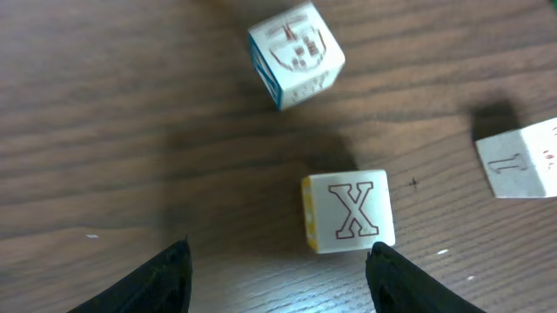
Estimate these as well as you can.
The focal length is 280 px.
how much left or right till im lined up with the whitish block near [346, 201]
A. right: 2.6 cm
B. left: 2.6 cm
A
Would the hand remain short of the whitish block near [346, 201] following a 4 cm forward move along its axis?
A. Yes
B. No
B
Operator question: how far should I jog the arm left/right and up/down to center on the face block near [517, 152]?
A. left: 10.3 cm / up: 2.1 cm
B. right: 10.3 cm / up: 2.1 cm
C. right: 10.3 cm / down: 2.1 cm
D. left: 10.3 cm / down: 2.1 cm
B
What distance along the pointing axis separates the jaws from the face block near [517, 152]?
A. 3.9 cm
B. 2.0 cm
A
